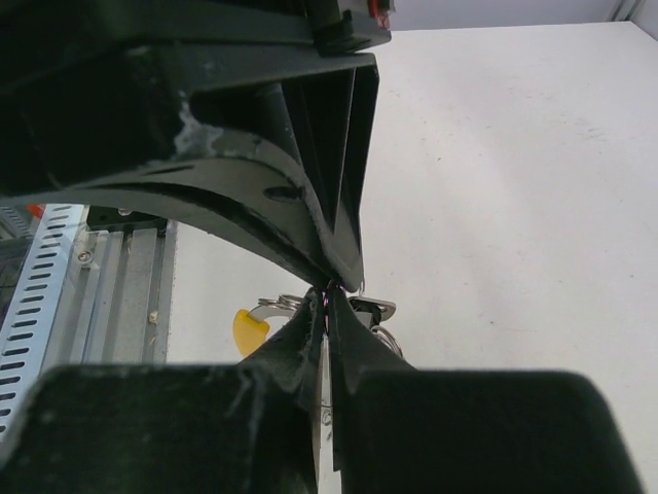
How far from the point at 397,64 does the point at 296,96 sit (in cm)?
50.3

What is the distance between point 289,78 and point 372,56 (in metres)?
0.060

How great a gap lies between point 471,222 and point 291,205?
32.5 centimetres

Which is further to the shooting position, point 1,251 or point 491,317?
point 1,251

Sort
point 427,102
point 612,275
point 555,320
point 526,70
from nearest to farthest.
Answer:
point 555,320
point 612,275
point 427,102
point 526,70

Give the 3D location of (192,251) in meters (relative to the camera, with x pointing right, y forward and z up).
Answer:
(-0.121, 0.350, -0.002)

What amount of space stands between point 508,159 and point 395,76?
0.632 ft

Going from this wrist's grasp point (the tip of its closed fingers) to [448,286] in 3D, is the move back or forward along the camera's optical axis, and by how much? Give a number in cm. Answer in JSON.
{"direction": "forward", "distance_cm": 18.9}

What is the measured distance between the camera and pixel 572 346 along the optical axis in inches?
12.19

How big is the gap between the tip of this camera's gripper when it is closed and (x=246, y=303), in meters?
0.187

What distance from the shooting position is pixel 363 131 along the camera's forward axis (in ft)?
0.433

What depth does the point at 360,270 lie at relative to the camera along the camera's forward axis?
0.491 ft

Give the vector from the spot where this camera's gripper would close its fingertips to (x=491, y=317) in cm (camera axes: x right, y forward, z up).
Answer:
(13.2, 17.3, -3.7)

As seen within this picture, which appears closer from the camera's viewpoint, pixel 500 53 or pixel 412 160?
pixel 412 160

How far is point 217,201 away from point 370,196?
1.037ft

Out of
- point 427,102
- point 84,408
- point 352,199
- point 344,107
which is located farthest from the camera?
point 427,102

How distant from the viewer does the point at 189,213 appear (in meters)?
0.093

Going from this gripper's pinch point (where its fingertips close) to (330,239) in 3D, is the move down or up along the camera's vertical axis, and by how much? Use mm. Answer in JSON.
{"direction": "up", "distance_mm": 21}

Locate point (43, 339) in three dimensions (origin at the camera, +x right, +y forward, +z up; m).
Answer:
(-0.218, 0.301, -0.068)

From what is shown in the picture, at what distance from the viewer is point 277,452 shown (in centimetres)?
4.1

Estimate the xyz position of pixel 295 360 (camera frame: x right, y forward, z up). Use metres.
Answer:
(-0.007, 0.082, -0.023)

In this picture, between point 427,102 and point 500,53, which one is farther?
point 500,53

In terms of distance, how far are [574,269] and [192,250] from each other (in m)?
0.338

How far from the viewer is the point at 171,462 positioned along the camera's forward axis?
0.097 feet

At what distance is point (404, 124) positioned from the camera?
0.469 metres

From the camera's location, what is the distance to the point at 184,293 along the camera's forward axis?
32.6 centimetres

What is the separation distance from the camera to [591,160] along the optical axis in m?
0.444
